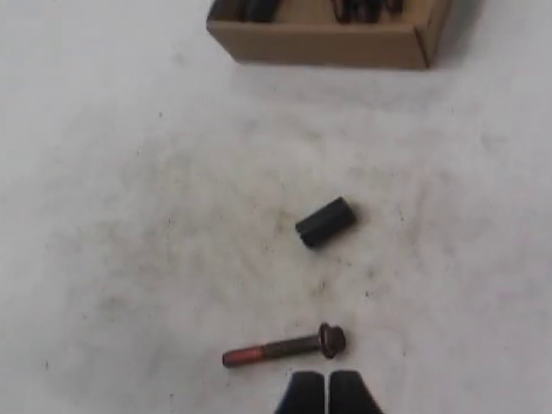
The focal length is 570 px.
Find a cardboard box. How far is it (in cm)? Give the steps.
Pixel: (325, 41)
Edge pixels: (211, 34), (438, 34)
Span in pixels = 438 - 211 = 227 px
Real span ~ 15.5 cm
Distance = focal length * real span / span in pixels = 570 * 15.5 / 227 = 38.9 cm
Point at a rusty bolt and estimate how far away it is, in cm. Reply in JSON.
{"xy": [284, 348], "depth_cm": 32.0}
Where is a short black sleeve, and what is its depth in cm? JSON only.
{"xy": [325, 221], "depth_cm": 33.4}
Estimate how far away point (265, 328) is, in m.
0.34
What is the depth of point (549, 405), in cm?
27.3
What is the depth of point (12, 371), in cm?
38.9
